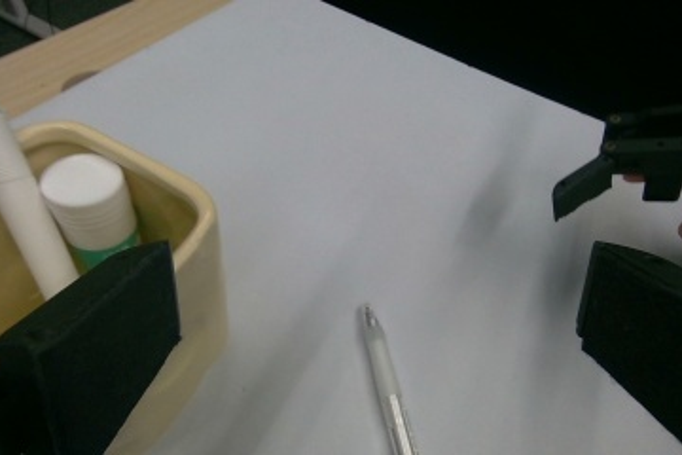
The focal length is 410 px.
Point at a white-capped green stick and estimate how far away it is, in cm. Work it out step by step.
Location: (89, 203)
Opposite edges: (57, 222), (128, 187)
Size in the image = sqrt((128 - 57)**2 + (222 - 187)**2) = 79 px
True size ~ 2.6 cm
Depth = focal length * true size / size in the image = 410 * 2.6 / 79 = 13.5 cm
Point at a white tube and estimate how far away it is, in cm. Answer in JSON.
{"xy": [6, 190], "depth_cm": 12.9}
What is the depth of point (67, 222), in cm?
14.1
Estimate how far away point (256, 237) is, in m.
0.266
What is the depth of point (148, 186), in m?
0.149
